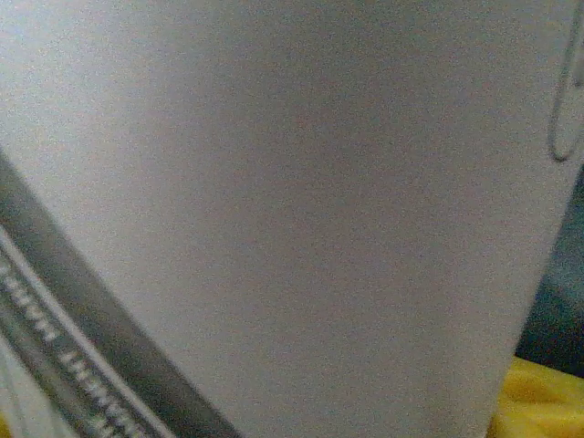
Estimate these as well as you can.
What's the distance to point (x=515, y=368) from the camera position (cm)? Roughly 7.1 centimetres from the viewpoint.
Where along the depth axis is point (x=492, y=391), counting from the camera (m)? Depth: 0.059 metres.
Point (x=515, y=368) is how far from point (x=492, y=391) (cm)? About 1.7 centimetres apart.
